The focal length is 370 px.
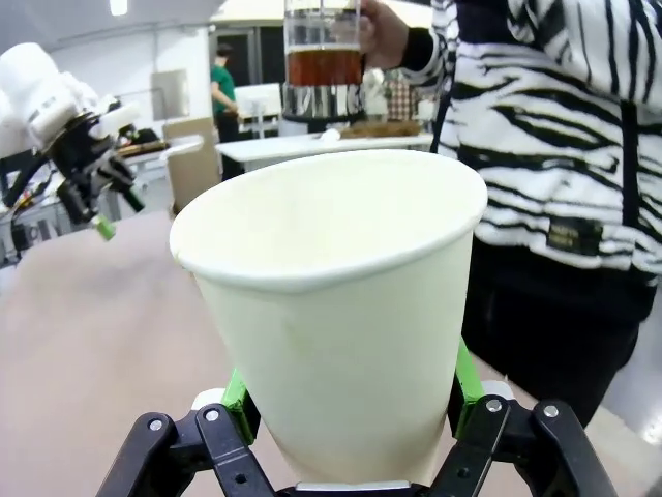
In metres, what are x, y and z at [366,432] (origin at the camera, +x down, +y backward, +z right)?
(0.045, -0.090, 0.009)

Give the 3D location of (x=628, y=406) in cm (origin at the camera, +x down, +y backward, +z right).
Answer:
(64.9, -117.3, 129.1)

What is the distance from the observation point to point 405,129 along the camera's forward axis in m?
2.036

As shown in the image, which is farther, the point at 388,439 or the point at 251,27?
the point at 251,27

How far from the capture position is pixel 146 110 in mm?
5283

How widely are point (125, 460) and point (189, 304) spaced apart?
416 millimetres

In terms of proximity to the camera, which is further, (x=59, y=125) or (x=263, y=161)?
(x=263, y=161)

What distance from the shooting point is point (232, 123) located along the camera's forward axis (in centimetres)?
424.6

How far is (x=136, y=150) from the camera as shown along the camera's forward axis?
1923mm

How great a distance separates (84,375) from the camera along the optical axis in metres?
0.335

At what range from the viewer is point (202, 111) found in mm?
5754

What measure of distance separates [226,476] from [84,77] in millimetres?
6547

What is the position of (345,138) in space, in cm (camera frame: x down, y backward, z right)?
(-64.5, -199.0, 8.0)

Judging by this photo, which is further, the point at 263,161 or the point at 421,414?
the point at 263,161

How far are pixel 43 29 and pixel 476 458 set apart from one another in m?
5.738

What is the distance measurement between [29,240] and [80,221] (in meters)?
2.000

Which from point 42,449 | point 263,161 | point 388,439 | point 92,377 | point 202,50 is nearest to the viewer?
point 388,439

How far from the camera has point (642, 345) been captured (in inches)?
59.40

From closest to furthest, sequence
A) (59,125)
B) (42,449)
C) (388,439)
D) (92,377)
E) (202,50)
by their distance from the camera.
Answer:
(388,439) < (42,449) < (92,377) < (59,125) < (202,50)

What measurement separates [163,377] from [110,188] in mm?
323

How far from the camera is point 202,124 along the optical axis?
1.843ft

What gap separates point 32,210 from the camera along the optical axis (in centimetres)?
163.2

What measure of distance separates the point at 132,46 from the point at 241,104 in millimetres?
2409
